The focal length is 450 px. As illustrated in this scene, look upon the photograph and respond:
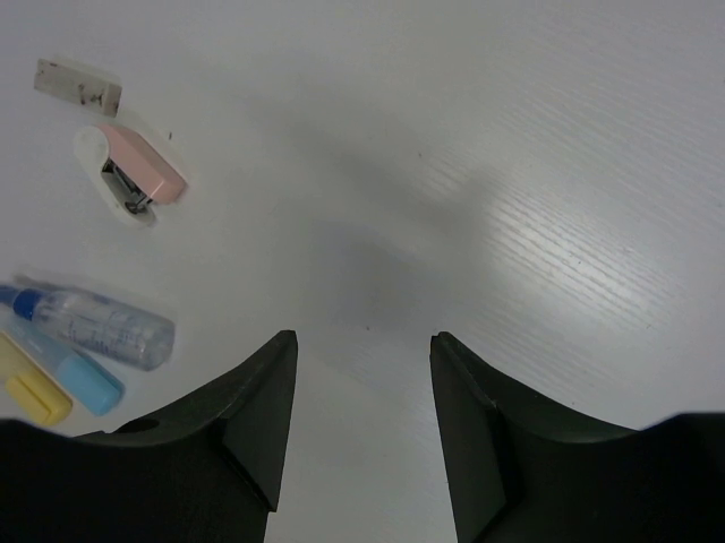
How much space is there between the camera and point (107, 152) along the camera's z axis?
0.267 metres

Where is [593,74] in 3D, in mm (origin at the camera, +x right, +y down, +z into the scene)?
(116, -106, 230)

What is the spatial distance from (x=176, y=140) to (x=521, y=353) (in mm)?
251

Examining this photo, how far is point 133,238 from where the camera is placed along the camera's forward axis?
0.986ft

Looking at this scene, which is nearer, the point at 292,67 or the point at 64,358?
the point at 292,67

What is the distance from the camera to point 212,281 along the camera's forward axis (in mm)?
293

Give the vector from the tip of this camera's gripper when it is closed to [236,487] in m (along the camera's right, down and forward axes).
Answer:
(-0.021, 0.016, -0.070)

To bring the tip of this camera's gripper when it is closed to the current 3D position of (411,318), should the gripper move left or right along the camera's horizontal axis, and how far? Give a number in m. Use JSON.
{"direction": "right", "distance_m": 0.027}

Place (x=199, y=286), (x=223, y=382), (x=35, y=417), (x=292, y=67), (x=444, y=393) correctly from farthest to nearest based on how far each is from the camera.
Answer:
(x=35, y=417), (x=199, y=286), (x=292, y=67), (x=444, y=393), (x=223, y=382)

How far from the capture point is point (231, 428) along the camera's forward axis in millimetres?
77

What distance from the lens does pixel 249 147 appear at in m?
0.274

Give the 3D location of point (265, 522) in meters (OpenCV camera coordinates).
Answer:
(-0.024, 0.056, 0.101)

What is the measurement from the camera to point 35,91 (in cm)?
30.0

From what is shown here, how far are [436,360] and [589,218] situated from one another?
15.5 centimetres

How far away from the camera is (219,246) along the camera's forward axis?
28.8 cm

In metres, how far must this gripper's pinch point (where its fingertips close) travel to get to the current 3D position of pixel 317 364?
0.145

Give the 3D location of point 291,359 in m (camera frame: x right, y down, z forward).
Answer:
(-0.024, 0.025, 0.135)

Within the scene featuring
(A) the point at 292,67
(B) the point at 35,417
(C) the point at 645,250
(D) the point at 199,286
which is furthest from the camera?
(B) the point at 35,417

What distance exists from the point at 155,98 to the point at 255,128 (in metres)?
0.072

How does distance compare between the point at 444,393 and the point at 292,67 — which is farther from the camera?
the point at 292,67

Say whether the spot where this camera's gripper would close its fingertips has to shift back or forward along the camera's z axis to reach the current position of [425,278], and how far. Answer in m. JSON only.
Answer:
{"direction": "forward", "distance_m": 0.115}

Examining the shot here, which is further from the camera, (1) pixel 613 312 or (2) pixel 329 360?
(2) pixel 329 360

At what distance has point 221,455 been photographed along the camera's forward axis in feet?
0.234

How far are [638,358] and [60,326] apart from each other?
0.360m

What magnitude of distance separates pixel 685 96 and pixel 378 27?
0.165 metres

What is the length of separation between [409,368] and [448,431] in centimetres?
15.6

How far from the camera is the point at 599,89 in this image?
231 mm
